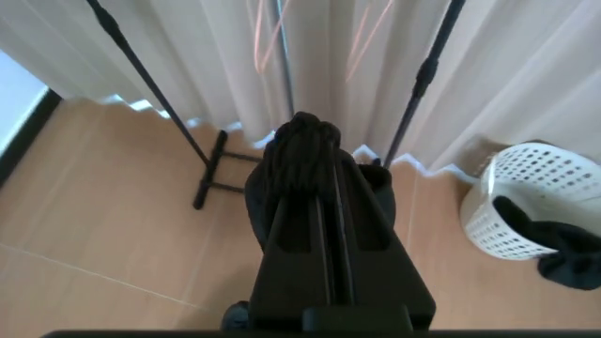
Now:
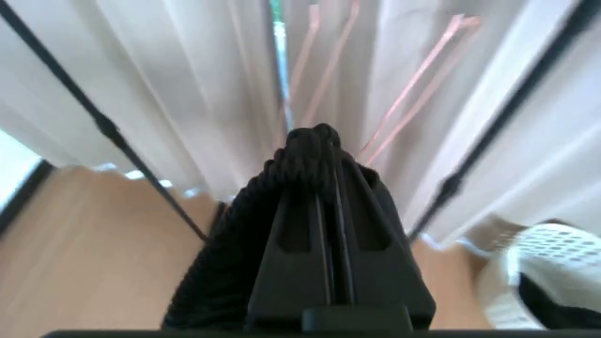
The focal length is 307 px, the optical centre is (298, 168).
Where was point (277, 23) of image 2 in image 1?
out of view
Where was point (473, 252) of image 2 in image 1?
[461, 178]
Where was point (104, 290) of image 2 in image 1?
[116, 210]
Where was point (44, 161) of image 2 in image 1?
[51, 91]
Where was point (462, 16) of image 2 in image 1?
out of view
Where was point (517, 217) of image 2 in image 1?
[503, 137]
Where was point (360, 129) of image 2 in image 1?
[350, 35]
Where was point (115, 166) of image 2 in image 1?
[120, 98]
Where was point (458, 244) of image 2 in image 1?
[446, 172]
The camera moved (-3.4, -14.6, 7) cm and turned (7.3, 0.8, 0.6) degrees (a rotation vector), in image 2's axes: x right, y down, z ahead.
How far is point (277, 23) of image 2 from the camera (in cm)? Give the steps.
In image 1: out of view, so can't triangulate
Depth by eye ≈ 57.1 cm
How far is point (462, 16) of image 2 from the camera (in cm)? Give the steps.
In image 1: out of view, so can't triangulate
Depth by eye ≈ 51.2 cm
